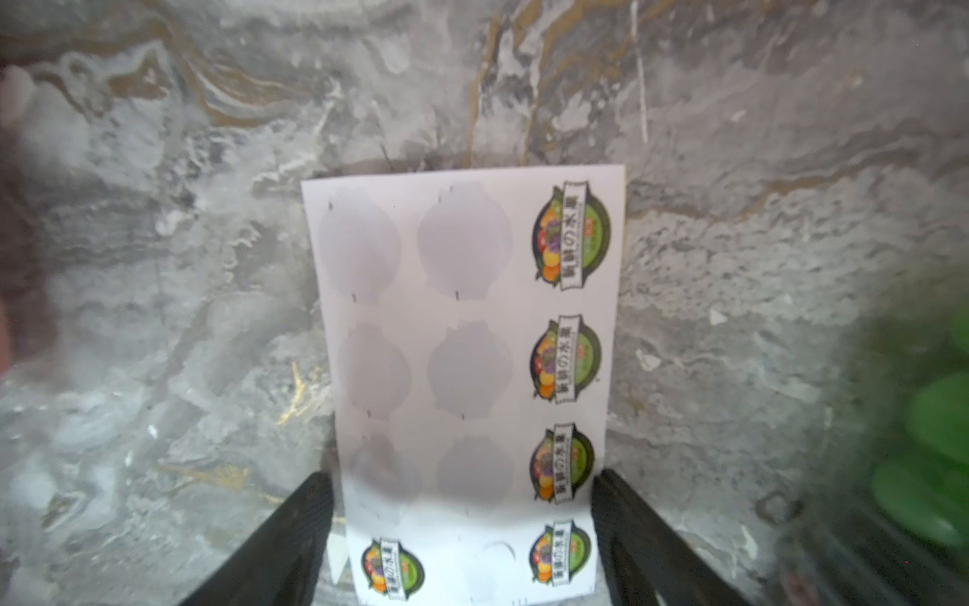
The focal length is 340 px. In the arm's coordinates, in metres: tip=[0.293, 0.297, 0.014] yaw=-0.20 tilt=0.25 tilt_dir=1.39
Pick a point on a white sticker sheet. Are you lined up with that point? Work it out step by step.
White sticker sheet: at (468, 367)
Spot straight below the gripper: (467, 492)
Offset right in the picture ≈ 0.000 m
Offset up in the picture ≈ 0.036 m
Picture right, in the arm's axes = (cos(yaw), sin(yaw)) = (cos(-0.20), sin(-0.20)) = (0.980, -0.199)
Picture up, in the arm's axes = (-sin(yaw), cos(yaw)) = (0.199, 0.980)
Move = offset right * picture right + offset up * picture up = 0.000 * (0.980, -0.199) + 0.036 * (0.199, 0.980) = (0.007, 0.035) m
Target = tip + move = (0.293, 0.297) + (0.007, 0.035) = (0.300, 0.332) m
Distance to move = sqrt(0.007^2 + 0.035^2) = 0.036 m
Lined up (within 0.02 m)? 0.036 >= 0.02, so no
